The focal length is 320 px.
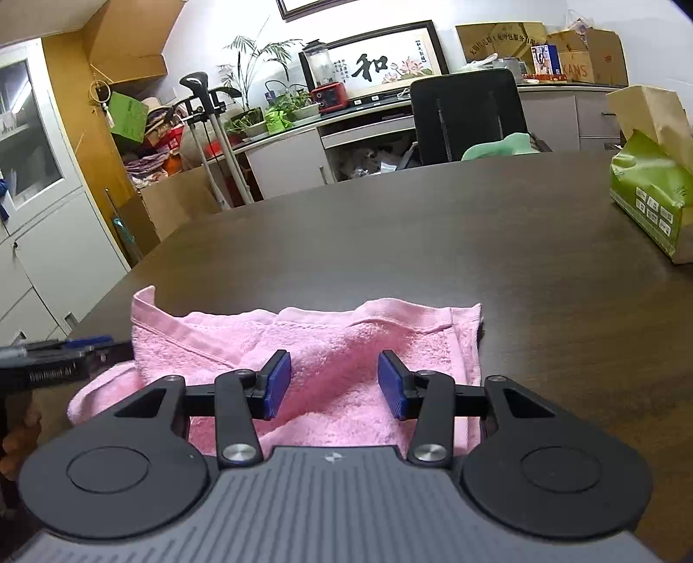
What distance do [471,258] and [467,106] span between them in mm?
1133

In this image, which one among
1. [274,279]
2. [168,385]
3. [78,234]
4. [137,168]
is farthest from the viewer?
[137,168]

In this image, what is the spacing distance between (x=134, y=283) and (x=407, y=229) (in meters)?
0.457

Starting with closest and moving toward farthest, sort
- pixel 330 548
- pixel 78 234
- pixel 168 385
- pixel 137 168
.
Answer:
1. pixel 330 548
2. pixel 168 385
3. pixel 78 234
4. pixel 137 168

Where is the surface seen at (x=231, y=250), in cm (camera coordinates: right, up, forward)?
(-15.1, 4.7, 44.5)

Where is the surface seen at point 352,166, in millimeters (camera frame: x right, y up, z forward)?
(84, 622, 1632)

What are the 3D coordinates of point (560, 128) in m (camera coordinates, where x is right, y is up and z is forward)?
(1.061, 0.735, 1.121)

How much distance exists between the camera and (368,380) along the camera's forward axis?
0.154 m

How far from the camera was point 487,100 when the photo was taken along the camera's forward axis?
1.026m

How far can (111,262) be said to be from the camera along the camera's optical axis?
1.136 m

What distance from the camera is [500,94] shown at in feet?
3.233

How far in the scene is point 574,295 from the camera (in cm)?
18.5

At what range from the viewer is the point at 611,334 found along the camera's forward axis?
147 millimetres

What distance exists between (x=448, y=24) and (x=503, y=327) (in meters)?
2.104

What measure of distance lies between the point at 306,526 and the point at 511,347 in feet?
0.568

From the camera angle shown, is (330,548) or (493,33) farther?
(493,33)

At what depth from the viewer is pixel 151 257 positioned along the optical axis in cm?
58.2

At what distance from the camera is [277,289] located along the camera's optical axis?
1.034 feet

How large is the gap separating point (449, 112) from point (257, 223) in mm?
1016

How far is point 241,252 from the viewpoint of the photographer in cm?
42.9

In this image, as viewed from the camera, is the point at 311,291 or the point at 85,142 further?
the point at 85,142

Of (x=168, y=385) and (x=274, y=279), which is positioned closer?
(x=168, y=385)

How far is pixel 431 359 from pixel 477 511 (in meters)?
0.118
